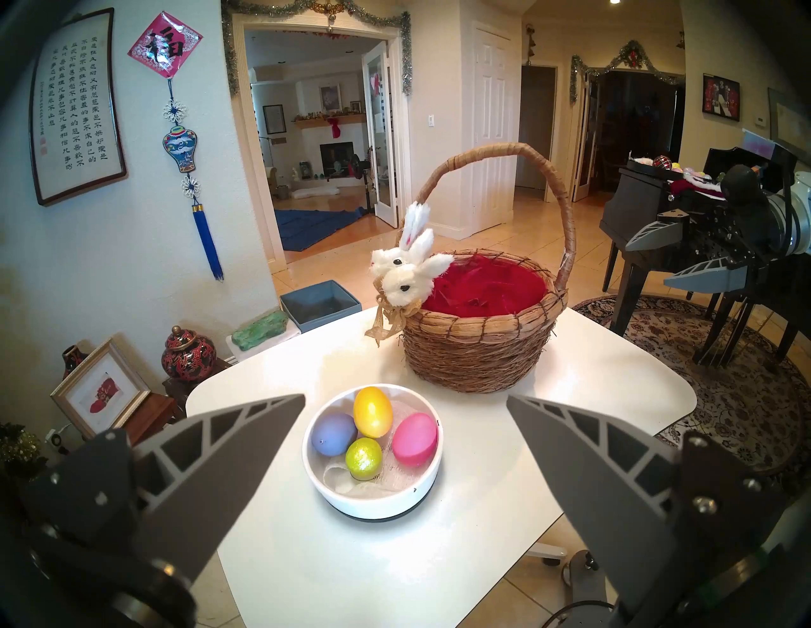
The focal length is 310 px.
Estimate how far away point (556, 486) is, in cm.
7.9
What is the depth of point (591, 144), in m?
4.223
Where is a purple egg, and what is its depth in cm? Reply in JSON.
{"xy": [333, 430], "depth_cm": 29.3}
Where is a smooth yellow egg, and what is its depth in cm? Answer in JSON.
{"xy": [373, 406], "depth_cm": 30.7}
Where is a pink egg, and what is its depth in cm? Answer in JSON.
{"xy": [415, 437], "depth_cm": 28.9}
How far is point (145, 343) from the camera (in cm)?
116.4
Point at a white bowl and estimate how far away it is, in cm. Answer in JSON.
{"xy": [387, 506], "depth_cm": 24.5}
